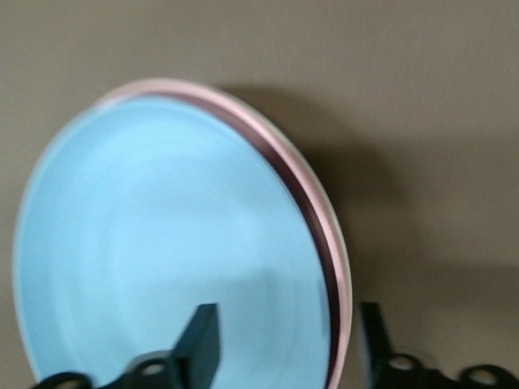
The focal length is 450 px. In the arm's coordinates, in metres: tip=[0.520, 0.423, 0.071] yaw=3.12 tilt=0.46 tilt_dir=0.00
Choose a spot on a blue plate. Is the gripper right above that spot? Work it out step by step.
Blue plate: at (166, 265)
Going straight down, the gripper lands at: (316, 299)
Error right in the image ~ -0.084 m
Error up in the image ~ 0.002 m
Image right, in the arm's axes = (cos(yaw), sin(yaw)) = (cos(3.12), sin(3.12)) = (-1.000, 0.022)
Image up, in the arm's axes = (-sin(yaw), cos(yaw)) = (-0.022, -1.000)
Move = error right * image right + error up * image up = -0.084 * (-1.000, 0.022) + 0.002 * (-0.022, -1.000) = (0.084, -0.004) m
Target = tip + move = (0.520, 0.423) + (0.084, -0.004) = (0.604, 0.419) m
Distance to move = sqrt(0.084**2 + (-0.004)**2) = 0.084 m
Lined up (within 0.02 m)? 0.084 >= 0.02, so no
